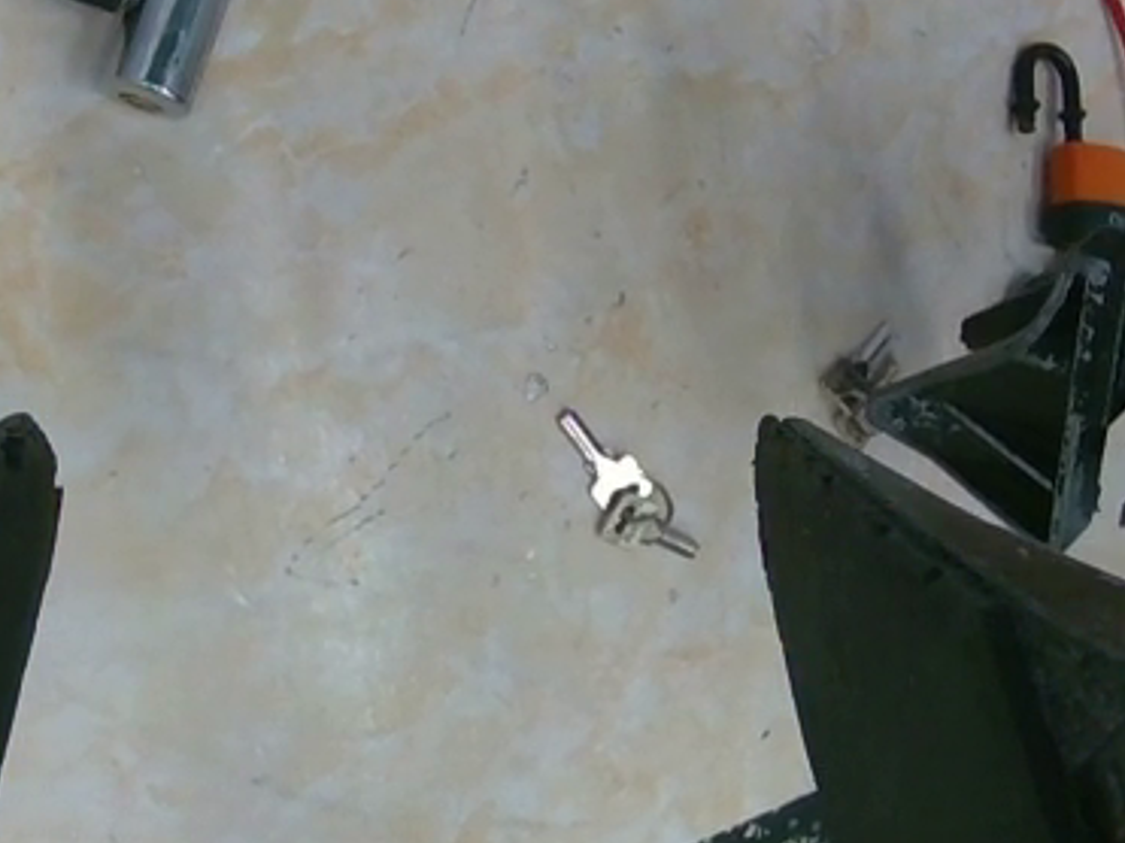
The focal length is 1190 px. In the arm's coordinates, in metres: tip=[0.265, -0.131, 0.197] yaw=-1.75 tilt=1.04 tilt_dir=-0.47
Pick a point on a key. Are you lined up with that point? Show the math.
Key: at (617, 477)
Where the gripper would land if lowered straight down: (112, 432)
Error right in the picture ~ 0.164 m
Error up in the picture ~ -0.015 m
Picture right, in the arm's axes = (cos(yaw), sin(yaw)) = (cos(-1.75), sin(-1.75)) = (-0.178, -0.984)
Picture up, in the arm's axes = (-sin(yaw), cos(yaw)) = (0.984, -0.178)
Move = error right * picture right + error up * picture up = 0.164 * (-0.178, -0.984) + (-0.015) * (0.984, -0.178) = (-0.044, -0.159) m
Target = tip + move = (0.265, -0.131) + (-0.044, -0.159) = (0.221, -0.290) m
Distance to move = sqrt((-0.044)**2 + (-0.159)**2) = 0.165 m
Lined up (within 0.02 m)? 0.165 >= 0.02, so no
